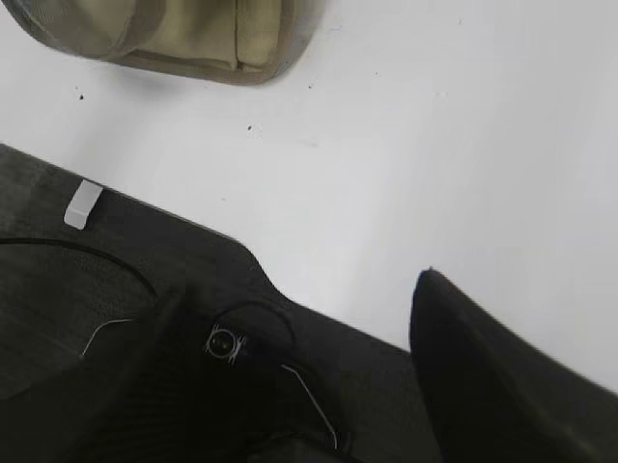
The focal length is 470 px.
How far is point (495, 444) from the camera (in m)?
0.074
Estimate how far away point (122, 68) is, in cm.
39.0
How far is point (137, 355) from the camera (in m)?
0.083
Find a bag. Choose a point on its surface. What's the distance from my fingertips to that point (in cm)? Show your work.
Where the fingertips would meet: pixel (306, 313), depth ≈ 12.1 cm
Bag: pixel (224, 40), depth ≈ 34.6 cm
Forward = object depth − fingertip depth = 34.6 − 12.1 = 22.5 cm
Right of the fingertips ≈ -6.2 cm
Down from the fingertips ≈ -15.1 cm
Total distance = √(forward² + right² + down²) = √(22.5² + (-6.2)² + (-15.1)²) = 27.8 cm
